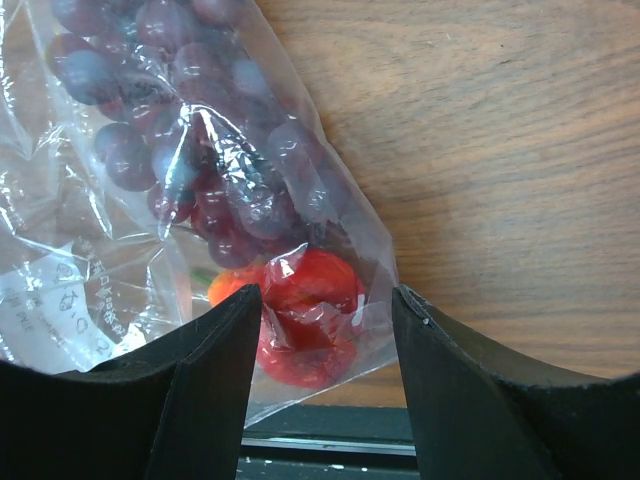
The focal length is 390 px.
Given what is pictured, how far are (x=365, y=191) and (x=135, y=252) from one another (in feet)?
0.436

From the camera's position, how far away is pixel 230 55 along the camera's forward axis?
0.158m

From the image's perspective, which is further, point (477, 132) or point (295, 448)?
point (295, 448)

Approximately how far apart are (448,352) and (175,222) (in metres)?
0.132

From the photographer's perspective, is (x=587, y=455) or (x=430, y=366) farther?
(x=430, y=366)

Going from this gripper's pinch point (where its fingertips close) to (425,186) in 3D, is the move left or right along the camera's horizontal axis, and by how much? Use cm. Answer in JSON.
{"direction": "right", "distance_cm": 4.7}

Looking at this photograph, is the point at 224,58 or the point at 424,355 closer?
the point at 424,355

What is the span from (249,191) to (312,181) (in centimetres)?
2.5

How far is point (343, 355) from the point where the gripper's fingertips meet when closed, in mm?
33

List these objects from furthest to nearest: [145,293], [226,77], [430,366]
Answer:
[145,293], [226,77], [430,366]

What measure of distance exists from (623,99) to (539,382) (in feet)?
0.497

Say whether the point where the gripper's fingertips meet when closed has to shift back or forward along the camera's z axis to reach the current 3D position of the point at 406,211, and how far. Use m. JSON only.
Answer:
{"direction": "forward", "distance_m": 0.039}

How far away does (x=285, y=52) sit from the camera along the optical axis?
0.600ft

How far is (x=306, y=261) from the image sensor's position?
0.161 metres

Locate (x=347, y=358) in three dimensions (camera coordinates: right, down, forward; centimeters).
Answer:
(0.8, 4.8, 16.7)

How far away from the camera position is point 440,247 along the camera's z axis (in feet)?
0.620

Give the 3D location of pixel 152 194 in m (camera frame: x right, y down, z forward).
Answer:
(-0.076, -0.022, 0.169)

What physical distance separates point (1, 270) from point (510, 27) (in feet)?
1.014

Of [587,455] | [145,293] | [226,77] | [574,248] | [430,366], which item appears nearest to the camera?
[587,455]

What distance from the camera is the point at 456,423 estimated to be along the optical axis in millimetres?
76

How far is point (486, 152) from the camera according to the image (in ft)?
0.573

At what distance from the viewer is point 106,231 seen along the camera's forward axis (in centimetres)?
22.1

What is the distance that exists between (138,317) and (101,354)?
0.119 ft

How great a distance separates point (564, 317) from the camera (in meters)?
0.183

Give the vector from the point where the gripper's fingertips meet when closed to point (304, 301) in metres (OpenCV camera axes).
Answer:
(-0.008, 0.004, 0.009)

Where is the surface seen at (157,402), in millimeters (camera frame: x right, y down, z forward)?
(-27, 25, 62)

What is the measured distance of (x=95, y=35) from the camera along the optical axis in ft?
0.523
